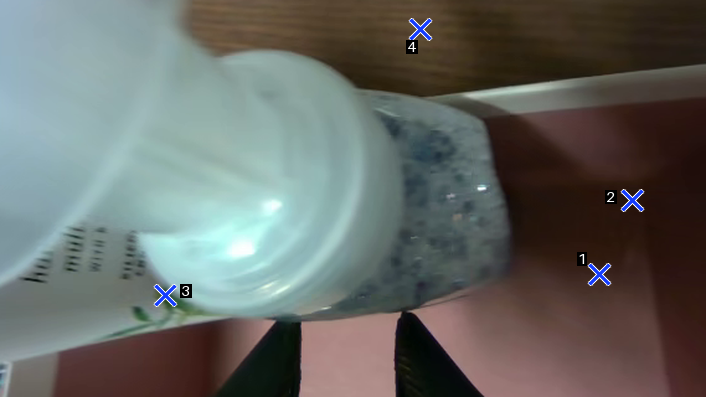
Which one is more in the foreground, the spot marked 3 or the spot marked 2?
the spot marked 3
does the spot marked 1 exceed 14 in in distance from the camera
nope
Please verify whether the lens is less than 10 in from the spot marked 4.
yep
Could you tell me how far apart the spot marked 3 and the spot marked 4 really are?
6.3 in
